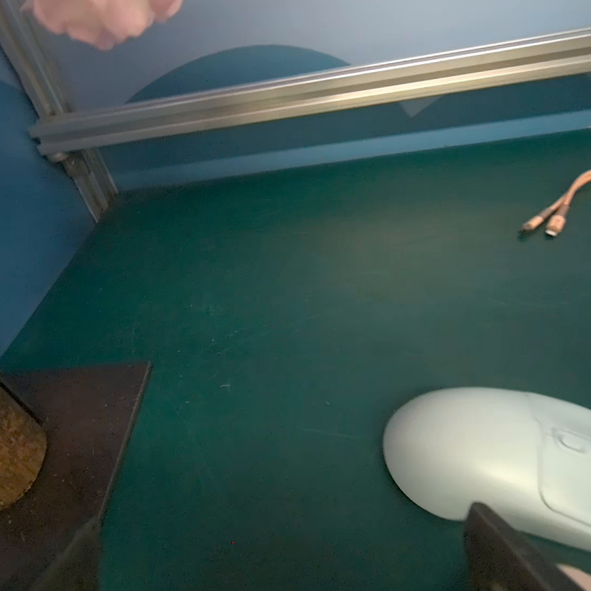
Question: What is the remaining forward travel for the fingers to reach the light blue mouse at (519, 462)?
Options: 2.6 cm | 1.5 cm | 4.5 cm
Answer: 4.5 cm

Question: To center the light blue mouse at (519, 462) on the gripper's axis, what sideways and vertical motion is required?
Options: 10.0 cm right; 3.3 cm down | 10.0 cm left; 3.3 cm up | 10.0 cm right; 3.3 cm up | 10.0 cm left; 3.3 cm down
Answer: 10.0 cm right; 3.3 cm down

